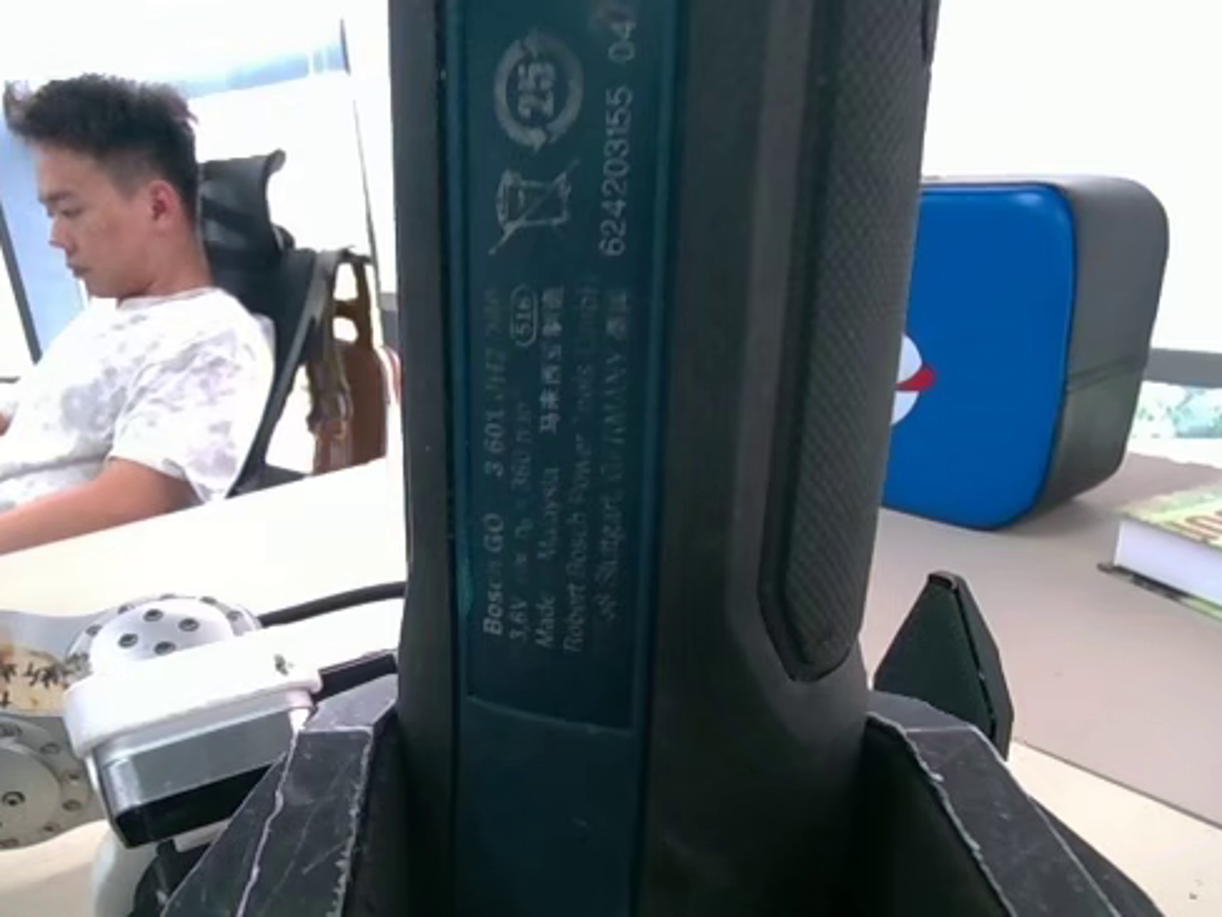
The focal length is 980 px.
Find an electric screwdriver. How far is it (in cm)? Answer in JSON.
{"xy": [654, 236], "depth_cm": 5.8}
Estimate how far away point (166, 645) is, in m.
0.257
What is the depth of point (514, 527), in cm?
6.4
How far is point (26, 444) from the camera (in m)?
1.309
